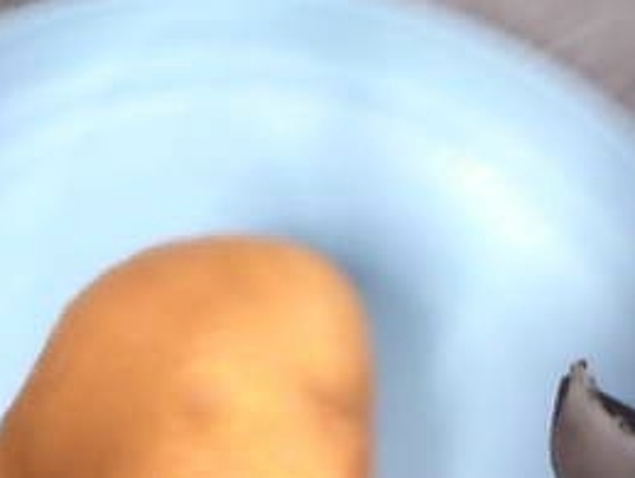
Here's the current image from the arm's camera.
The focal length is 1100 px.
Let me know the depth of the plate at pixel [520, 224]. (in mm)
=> 219 mm
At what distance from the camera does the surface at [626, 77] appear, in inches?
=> 9 in
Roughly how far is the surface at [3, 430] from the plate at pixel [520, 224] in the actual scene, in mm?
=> 106 mm
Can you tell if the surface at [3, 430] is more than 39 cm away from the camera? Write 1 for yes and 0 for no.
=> 0
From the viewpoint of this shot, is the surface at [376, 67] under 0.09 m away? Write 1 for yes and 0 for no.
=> 0
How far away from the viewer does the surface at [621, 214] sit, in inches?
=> 8 in
